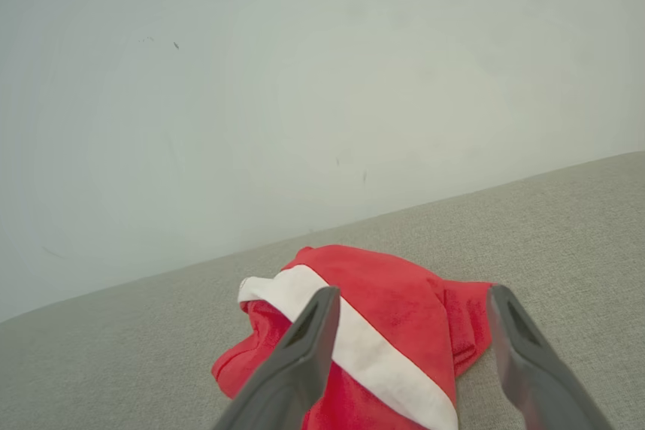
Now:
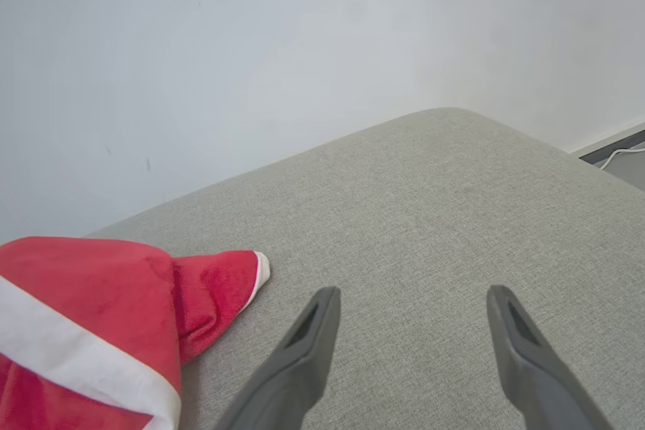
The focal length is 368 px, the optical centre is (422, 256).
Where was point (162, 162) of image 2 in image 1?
[378, 176]
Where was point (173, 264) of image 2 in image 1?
[443, 288]
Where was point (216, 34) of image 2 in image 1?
[448, 68]
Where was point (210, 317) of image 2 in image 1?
[472, 346]
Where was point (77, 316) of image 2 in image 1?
[379, 325]
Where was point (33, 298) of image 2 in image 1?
[348, 302]
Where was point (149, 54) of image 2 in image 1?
[390, 83]
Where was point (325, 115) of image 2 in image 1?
[526, 146]
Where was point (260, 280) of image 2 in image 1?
hidden
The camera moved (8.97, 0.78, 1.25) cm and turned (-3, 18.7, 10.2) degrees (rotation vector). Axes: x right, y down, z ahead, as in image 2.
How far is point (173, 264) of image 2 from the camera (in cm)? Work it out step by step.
Match in image 1: (443, 288)
Lens distortion: small
Corrected for the turn = (443, 288) rotated by (3, -18.7, -10.2) degrees = (325, 276)
Parallax in x = 325 − 173 = 152 px
Pixels from centre = 325 − 422 = -97 px
Depth = (focal length × move right − pixels from centre × move ahead) ÷ parallax = (368 × 8.97 − (-97) × 1.25) ÷ 152 = (3300.96 − (-121.25)) ÷ 152 = 3422.21 ÷ 152 = 22.5 cm
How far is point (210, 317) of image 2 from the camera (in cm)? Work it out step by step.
Match in image 1: (472, 346)
Lens distortion: small
Corrected for the turn = (472, 346) rotated by (3, -18.7, -10.2) degrees = (365, 327)
Parallax in x = 365 − 210 = 155 px
Pixels from centre = 365 − 422 = -57 px
Depth = (focal length × move right − pixels from centre × move ahead) ÷ parallax = (368 × 8.97 − (-57) × 1.25) ÷ 155 = (3300.96 − (-71.25)) ÷ 155 = 3372.21 ÷ 155 = 21.8 cm
